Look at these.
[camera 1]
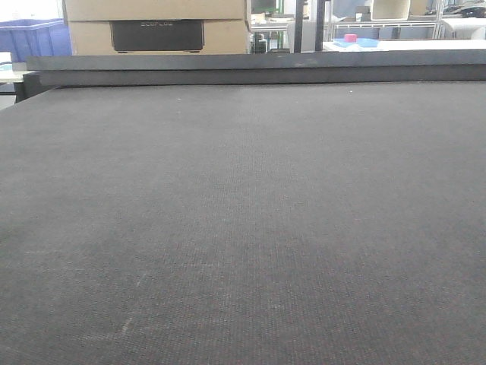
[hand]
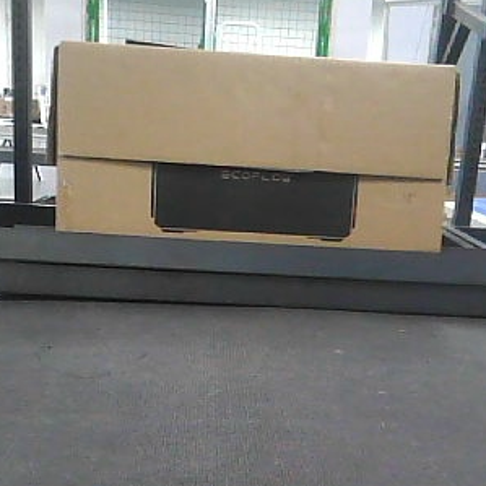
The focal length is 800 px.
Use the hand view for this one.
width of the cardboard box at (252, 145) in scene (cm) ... 21
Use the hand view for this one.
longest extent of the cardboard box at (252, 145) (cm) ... 45
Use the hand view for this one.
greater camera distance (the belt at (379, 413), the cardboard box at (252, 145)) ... cardboard box
